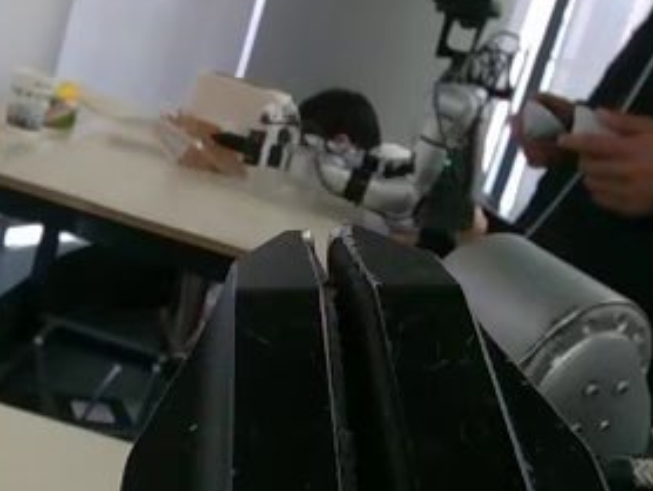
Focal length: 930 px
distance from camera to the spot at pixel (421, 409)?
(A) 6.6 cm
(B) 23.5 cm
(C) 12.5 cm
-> (A) 6.6 cm
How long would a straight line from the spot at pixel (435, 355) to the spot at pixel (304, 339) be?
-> 1.0 cm
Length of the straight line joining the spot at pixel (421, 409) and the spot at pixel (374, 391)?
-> 0.4 cm
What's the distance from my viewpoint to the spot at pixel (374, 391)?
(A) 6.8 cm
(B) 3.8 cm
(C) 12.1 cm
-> (A) 6.8 cm
